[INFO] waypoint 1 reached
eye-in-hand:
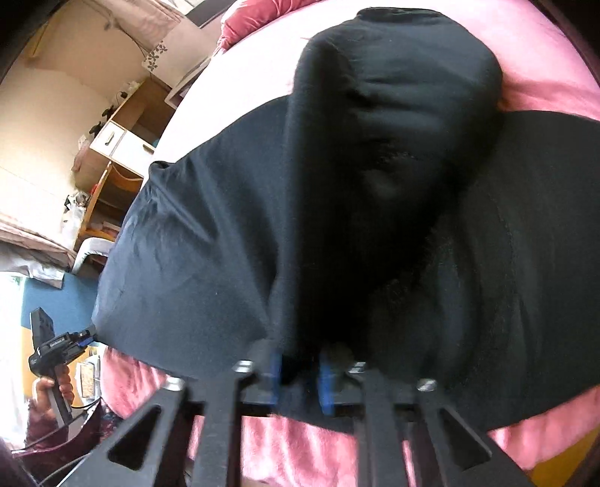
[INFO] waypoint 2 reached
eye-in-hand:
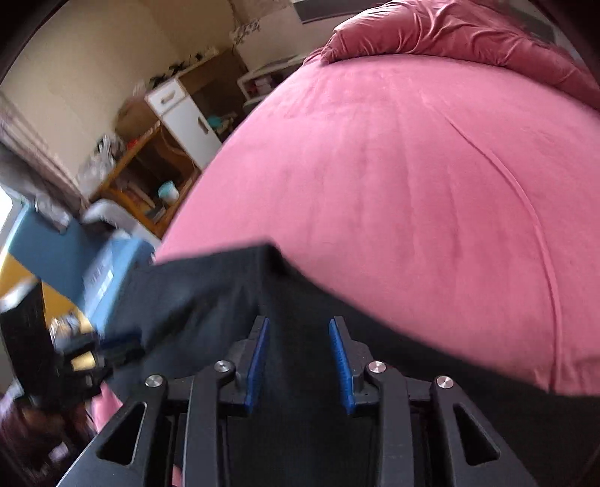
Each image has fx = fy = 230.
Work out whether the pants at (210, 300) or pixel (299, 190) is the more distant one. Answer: My answer is pixel (299, 190).
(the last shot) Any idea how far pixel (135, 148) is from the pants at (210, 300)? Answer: My estimate is 1149 mm.
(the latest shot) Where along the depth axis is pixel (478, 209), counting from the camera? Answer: The camera is 172 mm from pixel (478, 209).
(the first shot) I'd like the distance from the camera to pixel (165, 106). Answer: It's about 1427 mm away.
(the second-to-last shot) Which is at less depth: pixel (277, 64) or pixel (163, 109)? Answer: I'd say pixel (277, 64).
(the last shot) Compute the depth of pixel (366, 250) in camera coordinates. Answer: 195 mm or so.
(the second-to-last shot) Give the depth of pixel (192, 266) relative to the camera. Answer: Looks like 166 mm.
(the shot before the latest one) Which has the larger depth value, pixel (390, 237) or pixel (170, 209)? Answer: Pixel (170, 209) is further.
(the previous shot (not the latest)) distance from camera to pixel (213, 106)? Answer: 294 mm from the camera.
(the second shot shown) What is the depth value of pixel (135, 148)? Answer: It's about 843 mm away.
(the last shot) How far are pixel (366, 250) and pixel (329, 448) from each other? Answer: About 163 mm apart.
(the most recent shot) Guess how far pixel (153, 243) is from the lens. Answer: Close to 751 mm.
